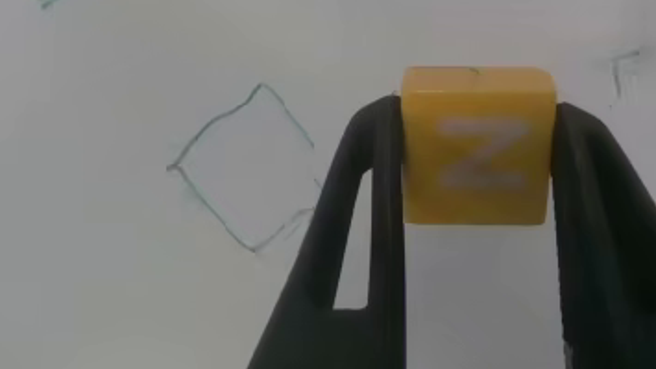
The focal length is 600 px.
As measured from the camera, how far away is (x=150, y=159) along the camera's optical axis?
230 mm

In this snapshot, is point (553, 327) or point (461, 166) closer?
point (461, 166)

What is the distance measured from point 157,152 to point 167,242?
3.7cm

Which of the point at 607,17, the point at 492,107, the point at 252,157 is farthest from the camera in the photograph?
the point at 252,157

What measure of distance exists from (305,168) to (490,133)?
116 mm

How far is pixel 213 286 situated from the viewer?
9.87 inches

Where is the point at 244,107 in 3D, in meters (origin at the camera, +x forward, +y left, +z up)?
(0.218, 0.028, 0.027)

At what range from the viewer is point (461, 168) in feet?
0.401

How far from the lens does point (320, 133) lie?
21.9 cm

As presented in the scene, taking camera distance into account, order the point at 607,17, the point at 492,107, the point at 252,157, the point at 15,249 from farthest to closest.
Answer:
the point at 15,249, the point at 252,157, the point at 607,17, the point at 492,107

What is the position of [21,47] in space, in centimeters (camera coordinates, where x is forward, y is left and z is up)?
(21.6, 10.1, 4.6)

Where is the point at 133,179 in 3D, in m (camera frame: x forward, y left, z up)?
(0.234, 0.069, 0.002)

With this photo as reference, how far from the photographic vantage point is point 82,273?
25.3 centimetres

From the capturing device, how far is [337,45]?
20.5 centimetres

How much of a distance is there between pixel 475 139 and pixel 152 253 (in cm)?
16.5

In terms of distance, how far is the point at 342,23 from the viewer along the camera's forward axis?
0.202 m

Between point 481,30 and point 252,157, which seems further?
point 252,157

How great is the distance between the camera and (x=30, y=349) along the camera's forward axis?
0.271 m

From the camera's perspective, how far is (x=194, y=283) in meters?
0.251

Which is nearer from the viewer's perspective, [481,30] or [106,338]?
[481,30]

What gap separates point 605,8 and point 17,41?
0.650 feet

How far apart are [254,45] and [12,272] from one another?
13.4 centimetres

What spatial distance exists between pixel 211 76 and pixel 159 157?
3.7cm
